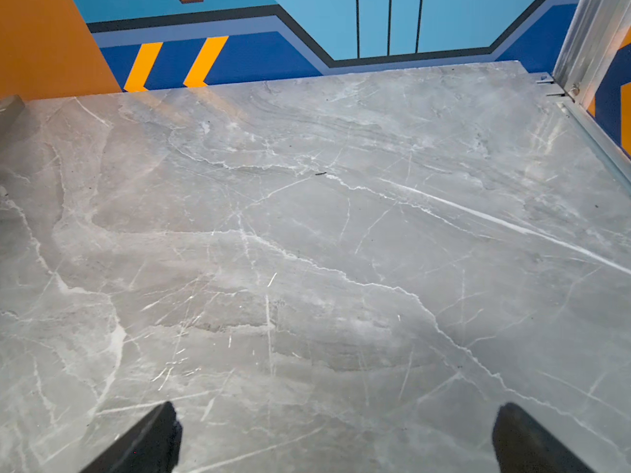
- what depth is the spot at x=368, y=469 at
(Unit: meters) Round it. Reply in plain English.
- The range from the camera to the spot at x=368, y=469 is 0.16m.
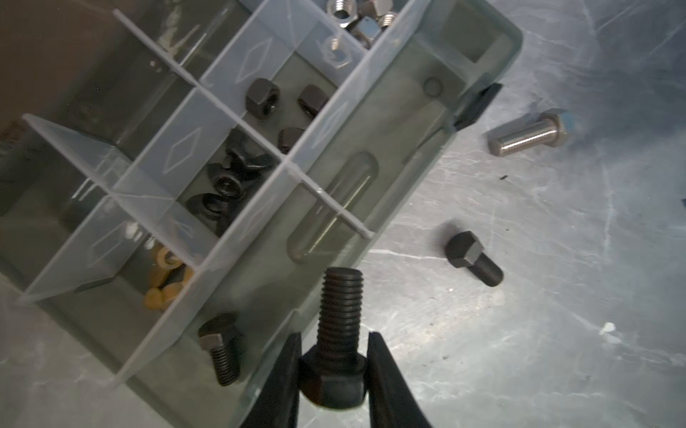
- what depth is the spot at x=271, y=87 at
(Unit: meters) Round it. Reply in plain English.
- The range from the camera to the spot at x=271, y=87 is 0.17m.
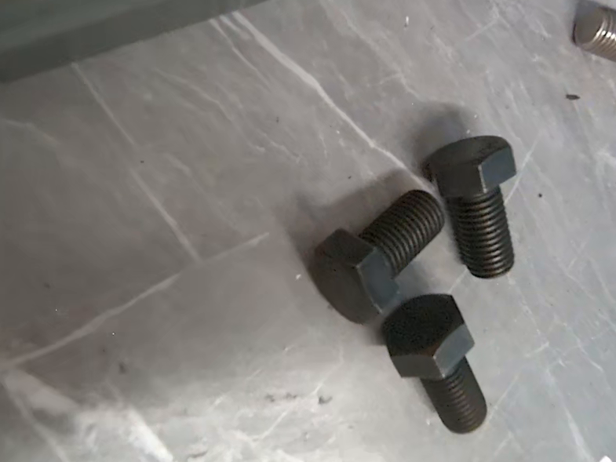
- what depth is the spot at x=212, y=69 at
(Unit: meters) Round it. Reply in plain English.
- The range from the camera to the spot at x=212, y=69 is 0.14m.
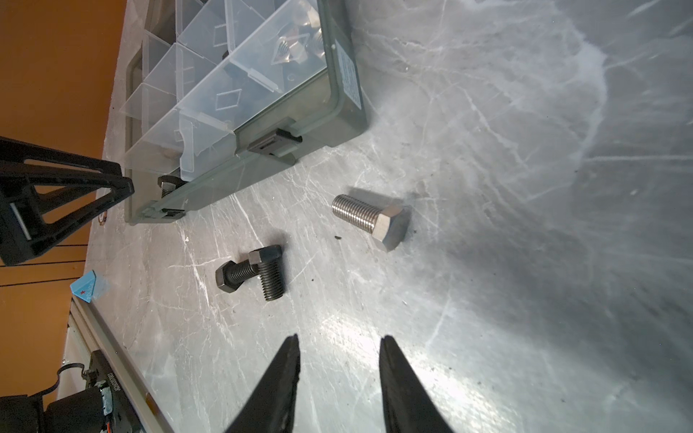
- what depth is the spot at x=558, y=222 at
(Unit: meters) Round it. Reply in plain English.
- The range from the camera to the spot at x=558, y=222 is 0.12m.
